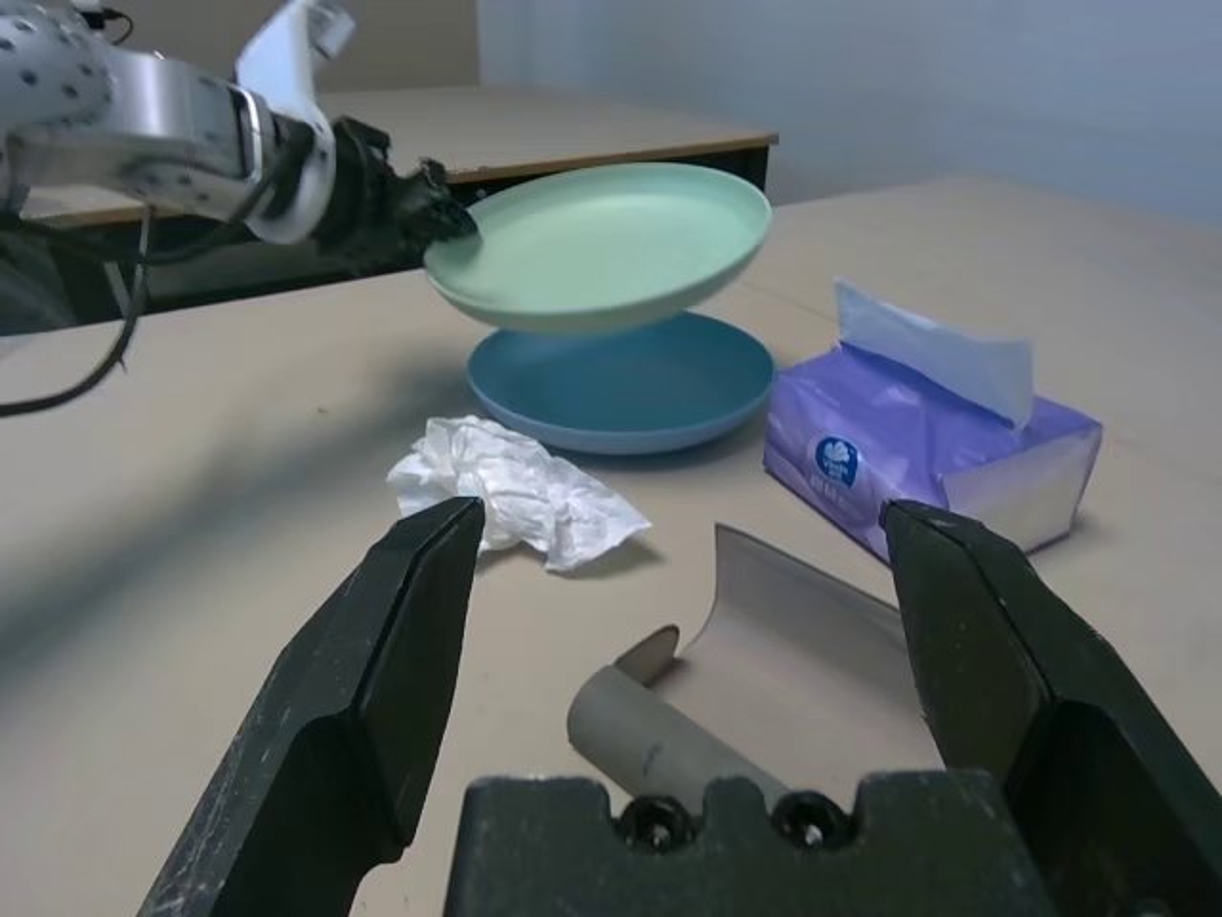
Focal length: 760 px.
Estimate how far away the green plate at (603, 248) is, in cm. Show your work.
Physical size ≈ 18.5 cm
Edges: (428, 274), (766, 225)
Size in pixels = √((766 - 428)² + (274 - 225)²) = 342 px
Distance = focal length × physical size / size in pixels = 760 × 18.5 / 342 = 41.1 cm
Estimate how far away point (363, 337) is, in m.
0.556
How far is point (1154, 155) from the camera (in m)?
1.198
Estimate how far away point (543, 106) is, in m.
1.784
